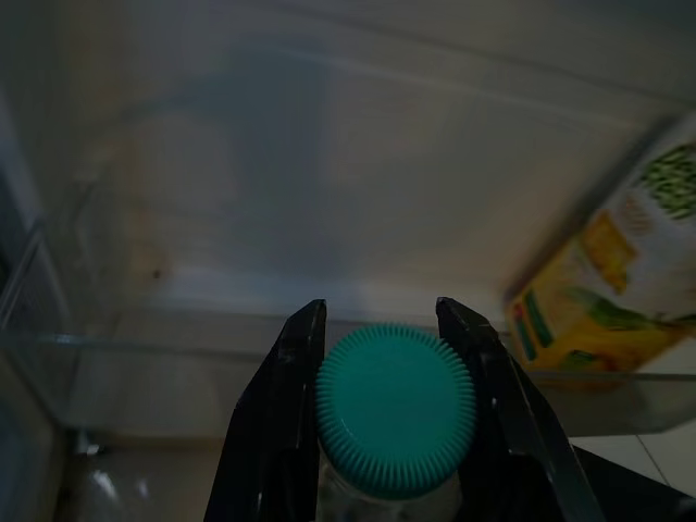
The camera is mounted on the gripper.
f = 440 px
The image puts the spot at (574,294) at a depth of 28.5 cm.
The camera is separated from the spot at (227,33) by 20.6 cm.
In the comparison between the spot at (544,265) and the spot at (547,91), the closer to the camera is the spot at (547,91).
